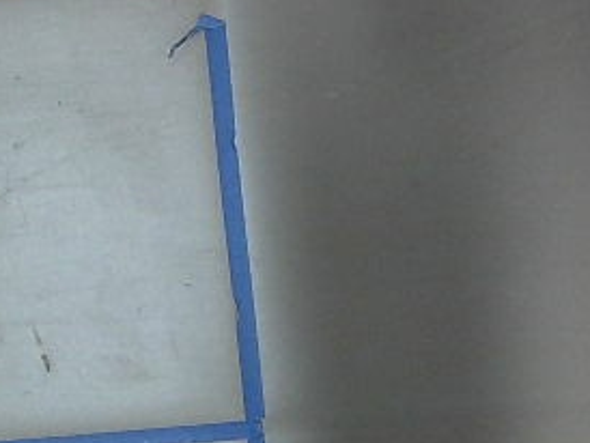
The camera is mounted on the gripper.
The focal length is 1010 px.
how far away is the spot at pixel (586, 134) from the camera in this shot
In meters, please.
0.472 meters
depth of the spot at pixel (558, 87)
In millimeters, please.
466 millimeters
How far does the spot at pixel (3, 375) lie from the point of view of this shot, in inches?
19.4 inches
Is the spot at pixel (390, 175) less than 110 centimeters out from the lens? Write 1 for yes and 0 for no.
1
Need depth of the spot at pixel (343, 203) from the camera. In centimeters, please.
47.7 centimeters
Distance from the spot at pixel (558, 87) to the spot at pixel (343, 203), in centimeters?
11.1 centimeters
